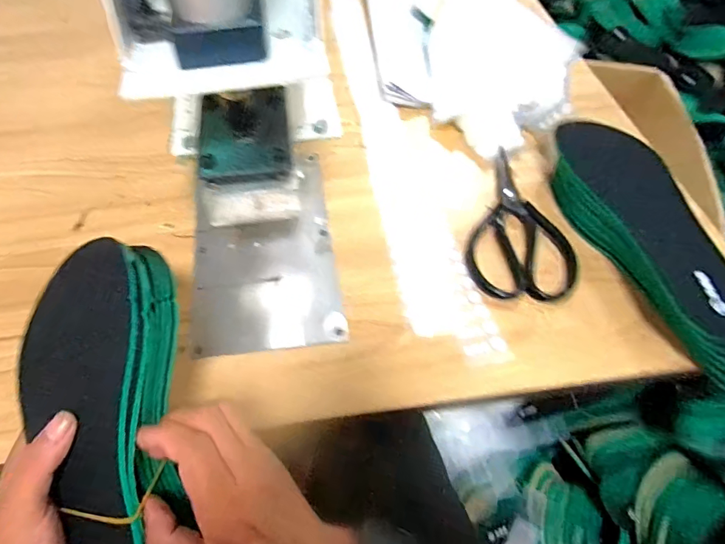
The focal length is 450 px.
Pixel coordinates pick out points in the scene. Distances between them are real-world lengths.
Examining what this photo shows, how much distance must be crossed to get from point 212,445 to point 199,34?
0.245 m

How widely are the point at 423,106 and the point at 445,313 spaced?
27.7 centimetres

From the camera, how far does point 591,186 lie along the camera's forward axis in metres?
0.485

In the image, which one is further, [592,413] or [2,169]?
[592,413]

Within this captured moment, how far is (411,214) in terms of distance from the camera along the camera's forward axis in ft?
1.618

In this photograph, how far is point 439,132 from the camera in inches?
21.77

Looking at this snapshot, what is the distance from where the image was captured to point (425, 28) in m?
0.644

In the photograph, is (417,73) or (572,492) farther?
(572,492)

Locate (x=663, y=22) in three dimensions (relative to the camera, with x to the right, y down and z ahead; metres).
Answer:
(1.146, -0.967, 1.889)

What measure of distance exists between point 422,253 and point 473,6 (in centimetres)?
39.6

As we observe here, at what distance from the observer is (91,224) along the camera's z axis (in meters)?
0.459

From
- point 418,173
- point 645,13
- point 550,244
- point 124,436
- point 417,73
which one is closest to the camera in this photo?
point 124,436

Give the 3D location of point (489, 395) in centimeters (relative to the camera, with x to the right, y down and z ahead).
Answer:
(10.1, 10.1, 38.9)

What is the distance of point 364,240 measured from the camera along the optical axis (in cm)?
47.2

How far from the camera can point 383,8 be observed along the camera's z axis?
26.29 inches

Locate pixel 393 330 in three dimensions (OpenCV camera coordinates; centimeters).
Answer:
(2.5, 5.3, 41.6)

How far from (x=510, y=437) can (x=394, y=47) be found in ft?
2.748

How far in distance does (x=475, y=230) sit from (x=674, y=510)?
0.589 meters

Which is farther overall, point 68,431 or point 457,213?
point 457,213

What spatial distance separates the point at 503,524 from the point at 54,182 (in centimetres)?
95.7

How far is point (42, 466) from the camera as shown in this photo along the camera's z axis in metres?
0.223

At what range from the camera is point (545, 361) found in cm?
40.7

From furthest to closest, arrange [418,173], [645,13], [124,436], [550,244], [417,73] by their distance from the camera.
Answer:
[645,13] > [417,73] > [418,173] > [550,244] > [124,436]
